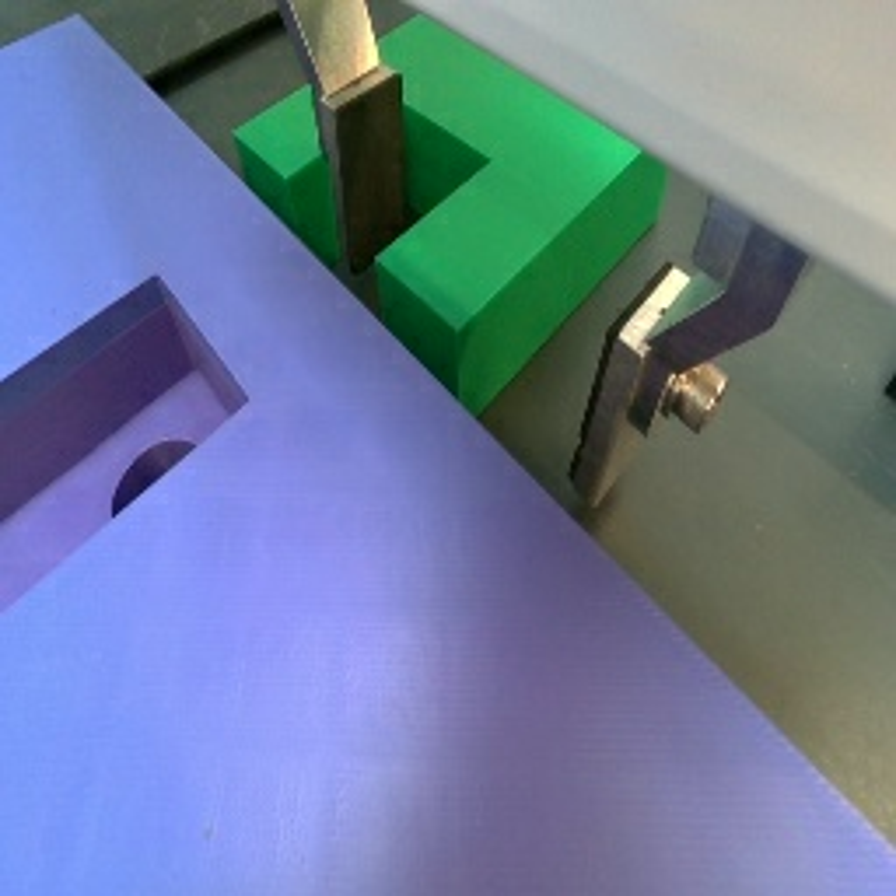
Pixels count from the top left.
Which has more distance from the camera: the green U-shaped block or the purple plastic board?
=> the green U-shaped block
